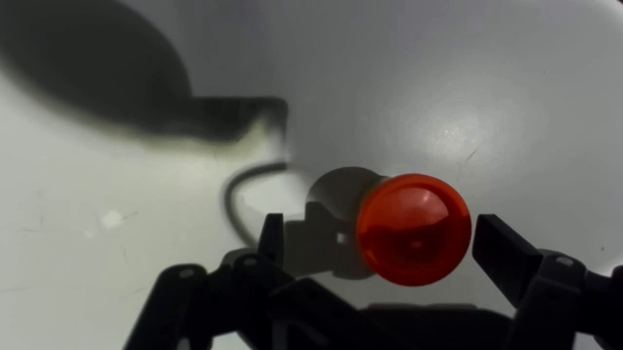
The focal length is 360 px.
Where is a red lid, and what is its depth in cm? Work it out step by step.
Position in the image: (414, 222)
Edge pixels: (357, 230), (470, 230)
Size in pixels = 470 − 357 = 113 px
True size ≈ 5.1 cm
Distance from the camera = focal length × true size / size in pixels = 360 × 5.1 / 113 = 16.2 cm
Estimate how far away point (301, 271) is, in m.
0.217
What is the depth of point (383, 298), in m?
0.220
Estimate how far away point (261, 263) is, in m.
0.114
